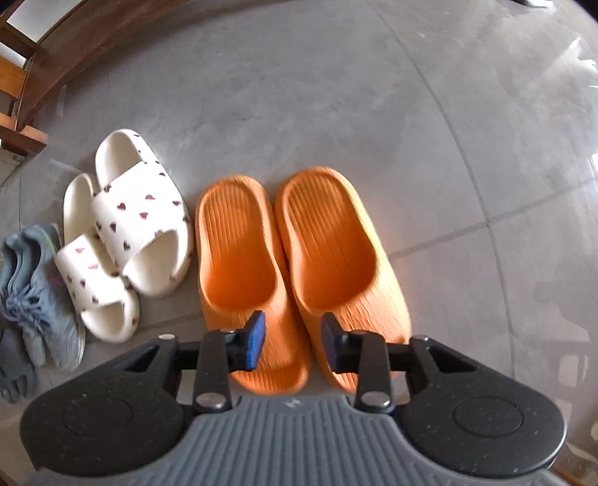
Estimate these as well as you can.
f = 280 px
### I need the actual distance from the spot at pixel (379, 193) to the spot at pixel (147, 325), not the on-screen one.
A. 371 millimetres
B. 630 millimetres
A.

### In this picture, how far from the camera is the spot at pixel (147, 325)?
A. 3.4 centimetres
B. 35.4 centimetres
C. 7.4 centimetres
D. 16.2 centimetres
B.

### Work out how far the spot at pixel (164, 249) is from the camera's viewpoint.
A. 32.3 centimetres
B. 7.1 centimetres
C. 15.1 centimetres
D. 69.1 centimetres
A.

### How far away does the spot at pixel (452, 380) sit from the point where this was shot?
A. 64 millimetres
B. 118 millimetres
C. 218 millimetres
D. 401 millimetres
A.

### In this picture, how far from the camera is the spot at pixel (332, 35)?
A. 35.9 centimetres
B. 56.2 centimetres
A.

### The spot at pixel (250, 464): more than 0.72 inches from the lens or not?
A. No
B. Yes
B.

